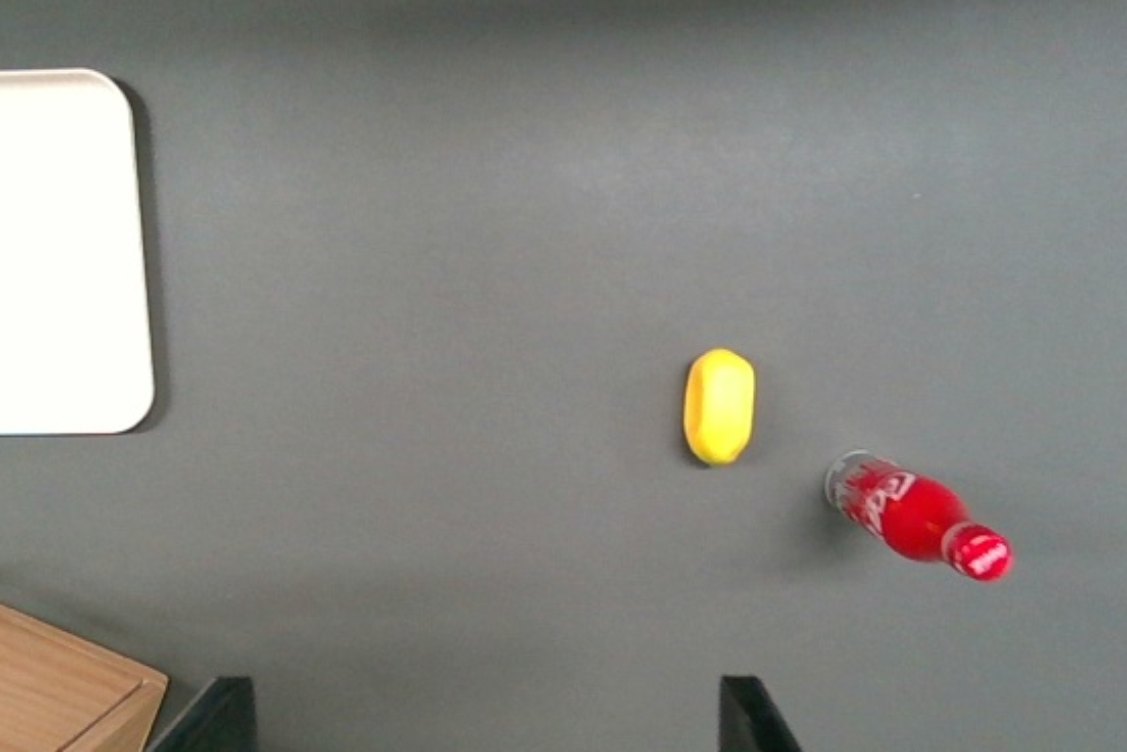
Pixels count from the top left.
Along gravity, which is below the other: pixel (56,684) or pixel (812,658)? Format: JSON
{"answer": "pixel (812,658)"}
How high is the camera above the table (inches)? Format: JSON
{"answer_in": 23.5}
